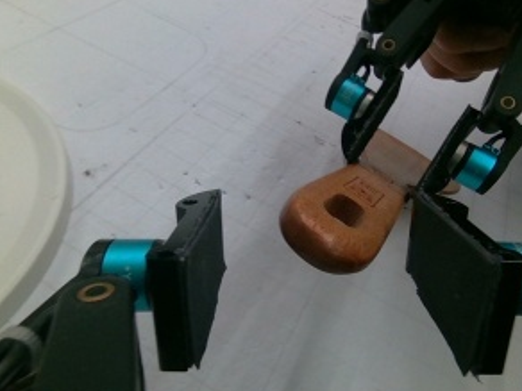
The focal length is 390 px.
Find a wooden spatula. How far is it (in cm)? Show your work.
Position in the image: (329, 202)
Endpoints: (318, 180), (392, 224)
Apparent size = sqrt((392 - 318)**2 + (224 - 180)**2) = 86 px
Actual size ~ 2.4 cm
Distance = focal length * actual size / apparent size = 390 * 2.4 / 86 = 10.9 cm
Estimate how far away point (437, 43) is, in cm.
19.6
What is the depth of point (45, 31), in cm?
28.1
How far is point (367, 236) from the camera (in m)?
0.094
